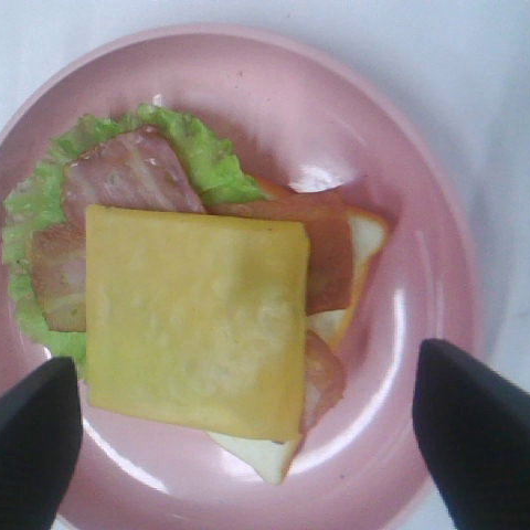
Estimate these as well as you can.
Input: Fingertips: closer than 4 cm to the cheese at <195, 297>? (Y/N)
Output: N
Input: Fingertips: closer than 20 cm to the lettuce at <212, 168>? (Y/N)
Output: Y
